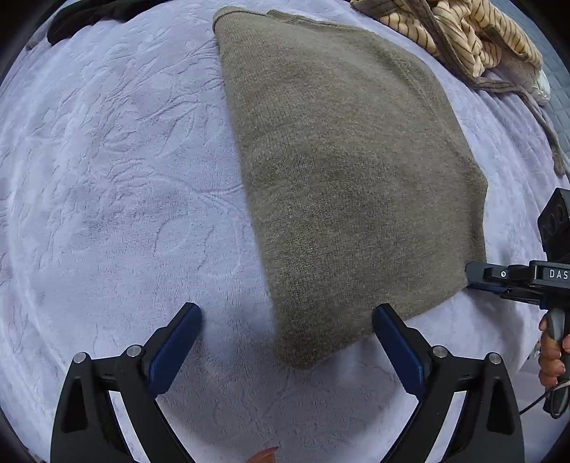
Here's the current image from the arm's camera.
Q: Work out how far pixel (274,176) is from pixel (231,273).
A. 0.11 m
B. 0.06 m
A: B. 0.06 m
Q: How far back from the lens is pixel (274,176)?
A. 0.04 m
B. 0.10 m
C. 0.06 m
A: B. 0.10 m
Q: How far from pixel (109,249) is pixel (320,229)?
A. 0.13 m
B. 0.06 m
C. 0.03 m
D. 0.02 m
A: A. 0.13 m
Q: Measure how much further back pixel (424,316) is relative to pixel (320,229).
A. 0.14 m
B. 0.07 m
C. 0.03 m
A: C. 0.03 m
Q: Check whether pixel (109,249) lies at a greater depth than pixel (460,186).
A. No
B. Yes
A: A. No
